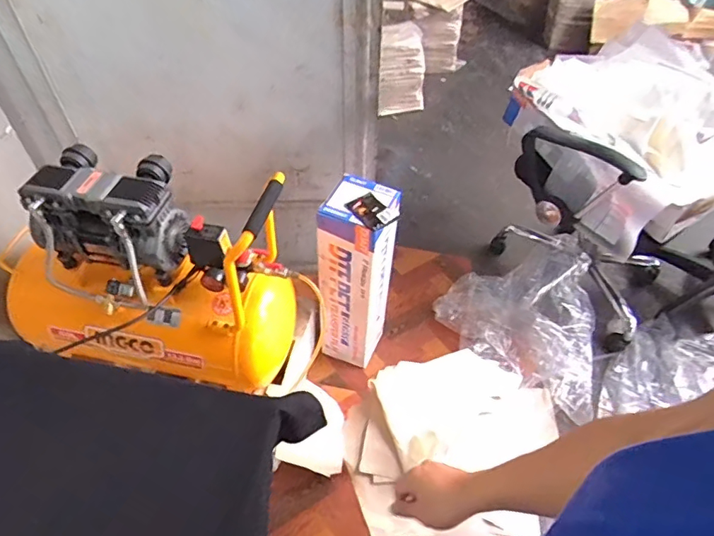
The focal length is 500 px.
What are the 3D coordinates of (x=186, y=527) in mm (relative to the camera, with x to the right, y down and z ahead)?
(-191, 290, 557)

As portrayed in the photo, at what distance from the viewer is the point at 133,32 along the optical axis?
113.9 cm

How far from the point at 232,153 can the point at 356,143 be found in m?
0.349

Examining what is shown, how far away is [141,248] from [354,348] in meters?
0.796

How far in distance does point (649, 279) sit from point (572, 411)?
695mm

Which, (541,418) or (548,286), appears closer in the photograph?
(541,418)

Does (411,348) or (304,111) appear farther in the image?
(411,348)

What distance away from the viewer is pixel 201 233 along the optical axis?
102.6 cm

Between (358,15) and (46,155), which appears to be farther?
(46,155)

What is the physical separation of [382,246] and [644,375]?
107.4cm

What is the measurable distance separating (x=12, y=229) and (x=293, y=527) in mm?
1078

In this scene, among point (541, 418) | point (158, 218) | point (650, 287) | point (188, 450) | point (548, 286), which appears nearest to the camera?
point (188, 450)

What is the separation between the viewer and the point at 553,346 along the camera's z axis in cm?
167.2

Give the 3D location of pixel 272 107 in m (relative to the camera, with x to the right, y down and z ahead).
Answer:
(-0.217, -0.413, 1.281)

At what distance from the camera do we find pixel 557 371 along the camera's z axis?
1662mm

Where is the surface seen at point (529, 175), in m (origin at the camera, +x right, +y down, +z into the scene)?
(0.518, -0.280, 1.501)

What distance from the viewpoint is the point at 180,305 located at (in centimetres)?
112.9

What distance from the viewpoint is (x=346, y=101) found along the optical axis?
49.75 inches

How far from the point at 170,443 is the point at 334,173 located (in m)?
0.989

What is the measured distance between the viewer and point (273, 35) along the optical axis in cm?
114.0

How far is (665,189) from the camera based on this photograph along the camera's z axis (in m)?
1.278

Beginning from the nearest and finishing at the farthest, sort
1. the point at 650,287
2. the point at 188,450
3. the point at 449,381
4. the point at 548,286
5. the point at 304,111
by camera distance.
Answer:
the point at 188,450 < the point at 449,381 < the point at 304,111 < the point at 548,286 < the point at 650,287

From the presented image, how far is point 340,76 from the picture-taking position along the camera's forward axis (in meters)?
1.210
